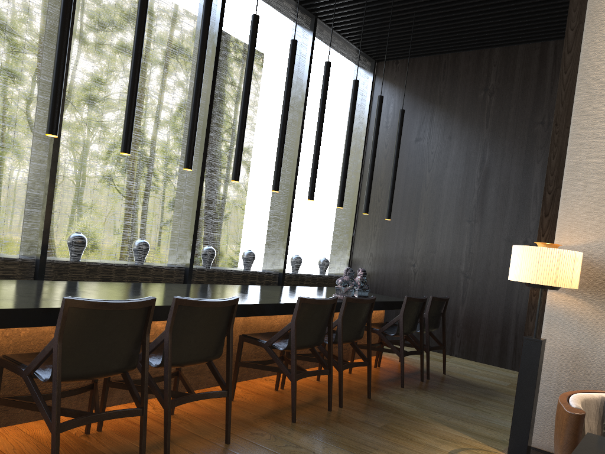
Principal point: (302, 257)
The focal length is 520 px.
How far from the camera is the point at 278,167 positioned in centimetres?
435

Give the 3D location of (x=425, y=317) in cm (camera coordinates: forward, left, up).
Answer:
(524, -123, -60)

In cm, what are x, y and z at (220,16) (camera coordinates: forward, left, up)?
(519, 81, 239)

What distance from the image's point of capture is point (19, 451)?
99.5 inches

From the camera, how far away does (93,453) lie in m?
2.60

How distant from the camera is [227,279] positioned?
5.79 m

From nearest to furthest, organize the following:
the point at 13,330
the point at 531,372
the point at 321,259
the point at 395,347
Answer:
1. the point at 13,330
2. the point at 531,372
3. the point at 395,347
4. the point at 321,259

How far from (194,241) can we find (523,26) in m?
4.44

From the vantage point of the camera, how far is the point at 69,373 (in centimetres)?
226

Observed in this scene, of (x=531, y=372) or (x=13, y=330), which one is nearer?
(x=13, y=330)

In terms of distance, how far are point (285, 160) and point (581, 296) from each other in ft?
13.5

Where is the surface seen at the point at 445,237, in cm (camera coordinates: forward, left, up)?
(683, -186, 26)

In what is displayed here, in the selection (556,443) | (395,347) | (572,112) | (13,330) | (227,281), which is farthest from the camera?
(227,281)

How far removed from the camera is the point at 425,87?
711 cm

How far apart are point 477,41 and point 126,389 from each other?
5.89 m

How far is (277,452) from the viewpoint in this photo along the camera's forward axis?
9.55 ft

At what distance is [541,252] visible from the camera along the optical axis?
2.89 m

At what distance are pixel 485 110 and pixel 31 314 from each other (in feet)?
19.3

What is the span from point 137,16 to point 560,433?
129 inches

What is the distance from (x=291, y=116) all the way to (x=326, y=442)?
4.41 m

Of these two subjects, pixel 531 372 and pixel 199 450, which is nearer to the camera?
pixel 199 450

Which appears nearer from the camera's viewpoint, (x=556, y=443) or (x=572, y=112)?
(x=556, y=443)

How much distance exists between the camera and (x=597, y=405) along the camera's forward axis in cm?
270
